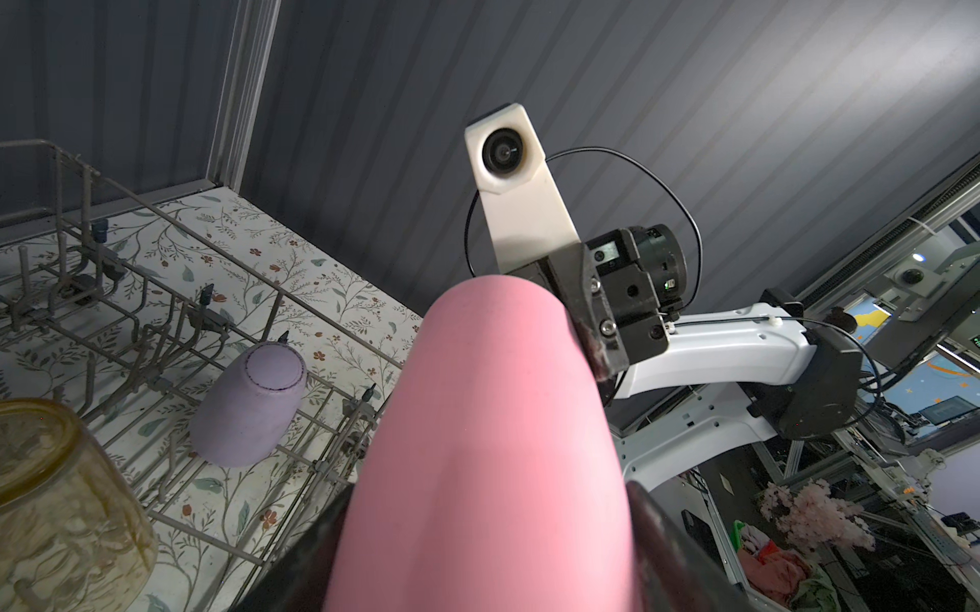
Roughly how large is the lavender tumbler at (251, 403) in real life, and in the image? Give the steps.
Real size ≈ 11.9 cm
Endpoints: (213, 462), (290, 346)
Size in the image = √((290 − 213)² + (462 − 346)²) = 139 px
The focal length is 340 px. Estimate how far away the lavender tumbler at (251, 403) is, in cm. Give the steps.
Distance = focal length × real size / size in the image = 340 × 11.9 / 139 = 29.1 cm
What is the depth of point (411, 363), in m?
0.102
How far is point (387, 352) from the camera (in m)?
0.590
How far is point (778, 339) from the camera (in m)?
0.309
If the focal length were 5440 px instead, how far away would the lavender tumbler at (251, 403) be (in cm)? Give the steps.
Distance = focal length × real size / size in the image = 5440 × 11.9 / 139 = 465.7 cm
